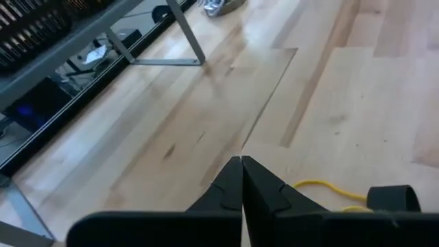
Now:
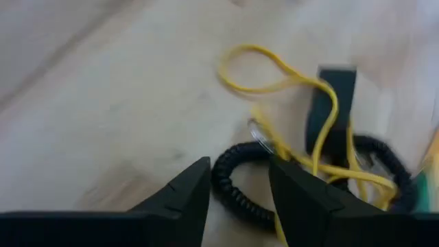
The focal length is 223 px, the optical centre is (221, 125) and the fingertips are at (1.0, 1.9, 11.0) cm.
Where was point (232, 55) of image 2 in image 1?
[299, 185]
